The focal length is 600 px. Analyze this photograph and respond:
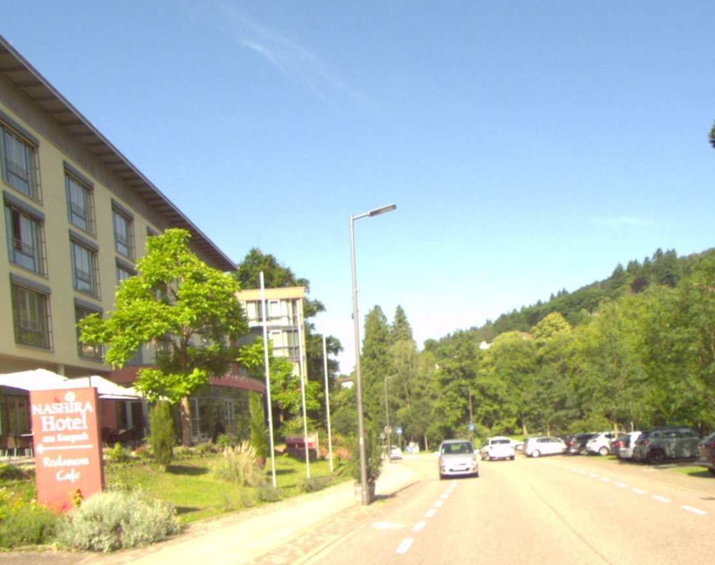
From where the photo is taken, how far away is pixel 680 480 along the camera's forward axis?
16795mm

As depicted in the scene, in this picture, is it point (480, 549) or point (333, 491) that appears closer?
point (480, 549)

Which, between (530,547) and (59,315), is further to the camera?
(59,315)

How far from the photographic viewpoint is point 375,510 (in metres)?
13.7

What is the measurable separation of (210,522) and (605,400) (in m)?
28.8

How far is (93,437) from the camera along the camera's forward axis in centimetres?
1033

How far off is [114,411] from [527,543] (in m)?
25.5

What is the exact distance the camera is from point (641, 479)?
59.2 feet

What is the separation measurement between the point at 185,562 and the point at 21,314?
1911 cm

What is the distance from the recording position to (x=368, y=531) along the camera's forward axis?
10.2 m

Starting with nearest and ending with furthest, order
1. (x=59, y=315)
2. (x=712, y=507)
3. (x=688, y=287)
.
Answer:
1. (x=712, y=507)
2. (x=688, y=287)
3. (x=59, y=315)

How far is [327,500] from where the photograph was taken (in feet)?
54.3

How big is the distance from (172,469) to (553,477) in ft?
44.2

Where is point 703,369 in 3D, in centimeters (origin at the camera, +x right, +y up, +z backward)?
(1250, -297, -2028)

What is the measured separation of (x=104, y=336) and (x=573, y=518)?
1779cm

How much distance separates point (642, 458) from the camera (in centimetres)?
2386

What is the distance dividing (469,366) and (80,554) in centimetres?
6097

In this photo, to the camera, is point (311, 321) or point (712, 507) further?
point (311, 321)

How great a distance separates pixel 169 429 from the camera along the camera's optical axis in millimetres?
17269

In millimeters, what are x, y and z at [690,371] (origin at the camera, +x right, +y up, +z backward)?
(11783, -2994, -19897)

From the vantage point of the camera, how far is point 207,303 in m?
21.9

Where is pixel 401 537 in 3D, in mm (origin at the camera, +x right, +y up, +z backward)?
(744, -4275, -9477)

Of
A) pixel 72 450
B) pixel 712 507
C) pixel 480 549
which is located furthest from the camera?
pixel 712 507
